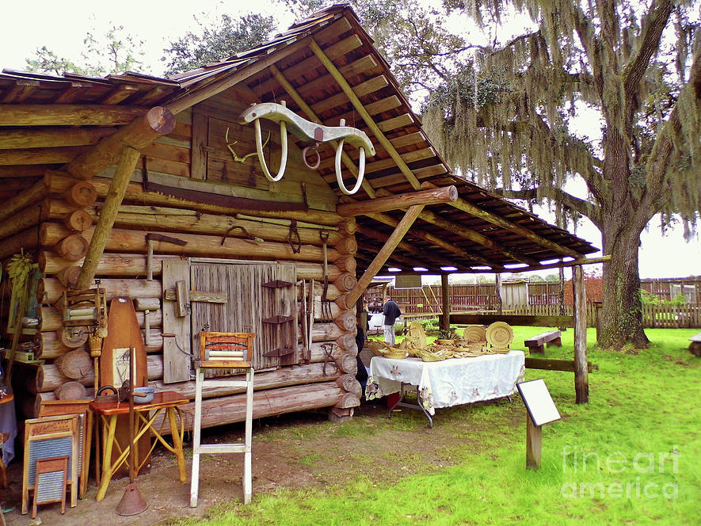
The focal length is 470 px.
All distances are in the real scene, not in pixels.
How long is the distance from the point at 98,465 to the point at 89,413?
1.69 ft

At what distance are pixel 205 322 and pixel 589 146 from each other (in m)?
12.5

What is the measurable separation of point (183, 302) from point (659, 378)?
10.1m

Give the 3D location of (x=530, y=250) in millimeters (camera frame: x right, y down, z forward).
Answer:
(3484, -237, 9096)

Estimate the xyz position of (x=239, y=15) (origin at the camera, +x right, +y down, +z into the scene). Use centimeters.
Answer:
(-373, -832, 1579)

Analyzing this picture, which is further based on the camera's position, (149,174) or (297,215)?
(297,215)

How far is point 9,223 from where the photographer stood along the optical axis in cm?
576

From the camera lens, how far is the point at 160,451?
5.36 m

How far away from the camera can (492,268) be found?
35.1 feet

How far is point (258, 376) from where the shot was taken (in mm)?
6089

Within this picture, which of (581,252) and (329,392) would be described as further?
(581,252)

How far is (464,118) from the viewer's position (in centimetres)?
1332

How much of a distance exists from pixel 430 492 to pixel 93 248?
12.6 ft

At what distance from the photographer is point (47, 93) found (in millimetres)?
3290

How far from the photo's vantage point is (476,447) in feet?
19.1

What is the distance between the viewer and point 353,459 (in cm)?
529

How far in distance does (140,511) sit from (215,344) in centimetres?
144

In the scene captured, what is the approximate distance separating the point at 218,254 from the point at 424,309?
2097 centimetres

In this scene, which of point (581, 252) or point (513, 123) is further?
point (513, 123)

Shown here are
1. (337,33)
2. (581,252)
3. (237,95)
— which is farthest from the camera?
(581,252)

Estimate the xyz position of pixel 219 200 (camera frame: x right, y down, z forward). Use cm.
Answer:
(-163, -79, 587)

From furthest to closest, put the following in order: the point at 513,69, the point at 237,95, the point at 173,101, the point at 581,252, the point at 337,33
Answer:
1. the point at 513,69
2. the point at 581,252
3. the point at 237,95
4. the point at 337,33
5. the point at 173,101

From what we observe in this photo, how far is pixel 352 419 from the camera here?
6.99 meters
